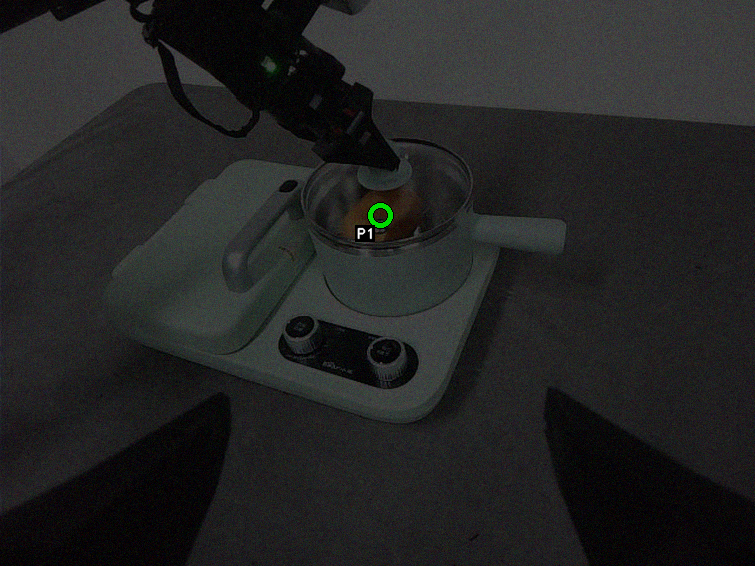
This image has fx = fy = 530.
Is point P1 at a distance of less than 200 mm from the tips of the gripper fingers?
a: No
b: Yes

a

